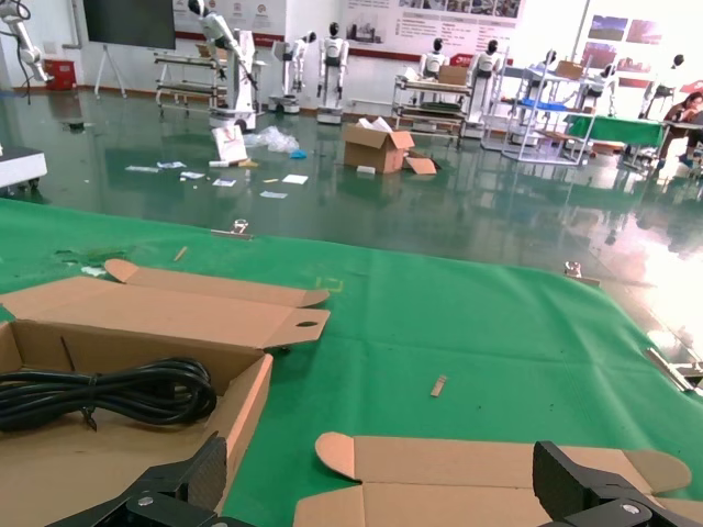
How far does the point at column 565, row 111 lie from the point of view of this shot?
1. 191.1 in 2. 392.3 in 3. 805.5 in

1. 191.1 in

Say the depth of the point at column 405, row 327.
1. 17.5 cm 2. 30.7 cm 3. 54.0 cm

3. 54.0 cm

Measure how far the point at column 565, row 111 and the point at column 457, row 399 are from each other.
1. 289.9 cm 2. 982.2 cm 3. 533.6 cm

3. 533.6 cm

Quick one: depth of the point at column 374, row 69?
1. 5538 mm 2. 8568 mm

1. 5538 mm

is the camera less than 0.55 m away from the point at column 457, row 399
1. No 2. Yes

2. Yes

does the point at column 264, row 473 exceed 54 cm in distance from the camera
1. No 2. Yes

1. No

